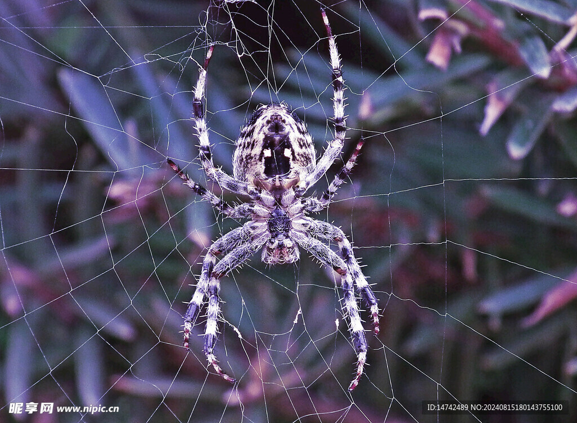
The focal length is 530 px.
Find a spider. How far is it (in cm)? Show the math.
Pixel: (277, 208)
Opposite edges: (234, 381), (323, 12)
Size in pixels = √((323 − 234)² + (381 − 12)²) = 380 px
True size ≈ 3.9 cm
Depth = focal length × true size ÷ size in pixels = 530 × 3.9 ÷ 380 = 5.4 cm
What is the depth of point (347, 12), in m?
0.054
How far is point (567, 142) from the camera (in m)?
0.048
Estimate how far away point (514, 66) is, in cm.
4.8
